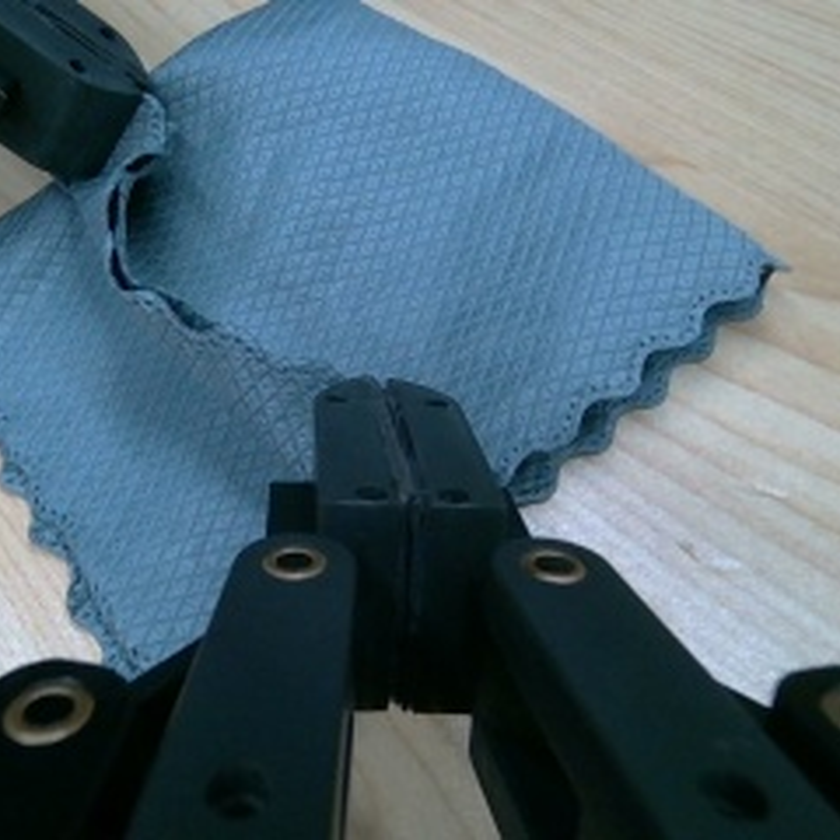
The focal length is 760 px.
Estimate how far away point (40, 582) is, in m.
0.121
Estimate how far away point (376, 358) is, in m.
0.119
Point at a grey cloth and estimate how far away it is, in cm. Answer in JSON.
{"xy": [351, 218], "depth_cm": 13.1}
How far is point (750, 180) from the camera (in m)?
0.154
